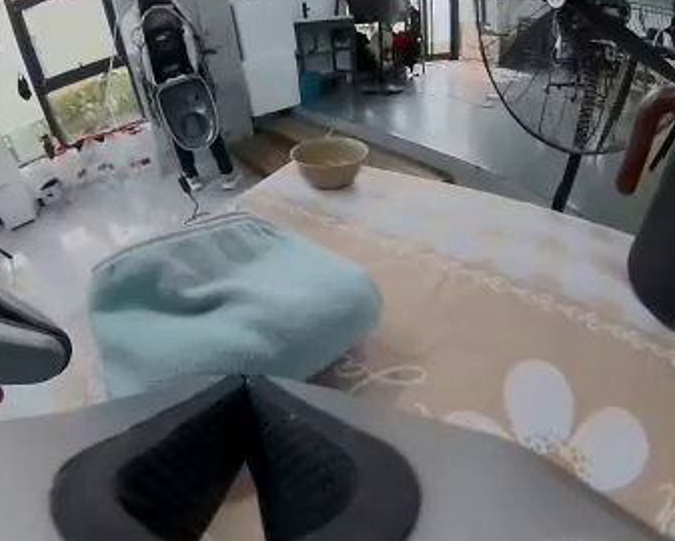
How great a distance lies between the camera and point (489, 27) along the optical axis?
13.232ft

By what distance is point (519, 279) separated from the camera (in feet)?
1.032

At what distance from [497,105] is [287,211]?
2.817 m

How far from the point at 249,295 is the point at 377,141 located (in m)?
2.038

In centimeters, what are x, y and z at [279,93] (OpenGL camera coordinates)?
(-46.8, 163.7, -246.5)

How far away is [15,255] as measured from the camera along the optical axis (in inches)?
56.67

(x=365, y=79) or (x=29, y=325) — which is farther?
(x=365, y=79)

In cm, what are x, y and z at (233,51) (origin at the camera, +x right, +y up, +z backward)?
(-79.3, 187.3, -205.0)

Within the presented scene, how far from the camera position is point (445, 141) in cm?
179.1

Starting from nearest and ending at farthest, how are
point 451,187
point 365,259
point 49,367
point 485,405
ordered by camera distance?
point 49,367
point 485,405
point 365,259
point 451,187

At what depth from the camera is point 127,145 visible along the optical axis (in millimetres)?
1951

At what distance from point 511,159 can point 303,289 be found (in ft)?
6.026

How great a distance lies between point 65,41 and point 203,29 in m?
1.430

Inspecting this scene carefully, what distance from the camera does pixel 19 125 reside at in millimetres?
1604

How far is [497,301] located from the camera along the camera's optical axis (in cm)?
29.5

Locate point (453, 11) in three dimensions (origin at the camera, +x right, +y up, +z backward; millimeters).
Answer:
(2149, 3972, -3885)

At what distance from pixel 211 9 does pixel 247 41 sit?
0.414 metres

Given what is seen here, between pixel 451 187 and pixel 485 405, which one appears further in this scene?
pixel 451 187

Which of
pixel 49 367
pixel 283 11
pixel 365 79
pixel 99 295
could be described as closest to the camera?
pixel 49 367

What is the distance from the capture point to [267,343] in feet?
0.605

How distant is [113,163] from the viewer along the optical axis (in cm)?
199.7

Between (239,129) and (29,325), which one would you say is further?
(239,129)

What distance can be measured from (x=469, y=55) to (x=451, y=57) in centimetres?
29.8
